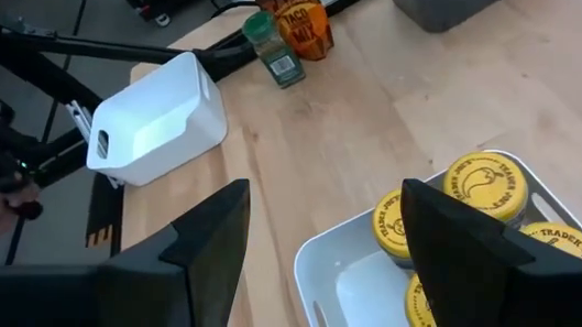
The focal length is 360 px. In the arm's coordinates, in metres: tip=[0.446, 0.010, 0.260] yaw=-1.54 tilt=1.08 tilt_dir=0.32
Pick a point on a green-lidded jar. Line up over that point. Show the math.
Green-lidded jar: pixel (260, 29)
Going straight down, the gripper lands at: (452, 322)
Gap right in the picture ≈ -0.129 m
Gap up in the picture ≈ 0.318 m
Picture right, in the arm's axes = (cos(yaw), sin(yaw)) = (cos(-1.54), sin(-1.54)) = (0.031, -1.000)
Picture up, in the arm's axes = (-sin(yaw), cos(yaw)) = (1.000, 0.031)
Move = gap right × picture right + gap up × picture up = -0.129 × (0.031, -1.000) + 0.318 × (1.000, 0.031) = (0.314, 0.139) m
New position = tip + move = (0.446, 0.010) + (0.314, 0.139) = (0.760, 0.149) m
Distance to move = √(0.314² + 0.139²) = 0.343 m
Lined up already (within 0.02 m)? 0.343 ≥ 0.02, so no
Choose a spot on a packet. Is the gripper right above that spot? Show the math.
Packet: pixel (292, 0)
Going straight down, the gripper lands at: (452, 322)
Gap right in the picture ≈ -0.090 m
Gap up in the picture ≈ 0.364 m
Picture right, in the arm's axes = (cos(yaw), sin(yaw)) = (cos(-1.54), sin(-1.54)) = (0.031, -1.000)
Picture up, in the arm's axes = (-sin(yaw), cos(yaw)) = (1.000, 0.031)
Move = gap right × picture right + gap up × picture up = -0.090 × (0.031, -1.000) + 0.364 × (1.000, 0.031) = (0.361, 0.101) m
New position = tip + move = (0.446, 0.010) + (0.361, 0.101) = (0.807, 0.111) m
Distance to move = √(0.361² + 0.101²) = 0.375 m
Lined up (within 0.02 m)? 0.375 ≥ 0.02, so no
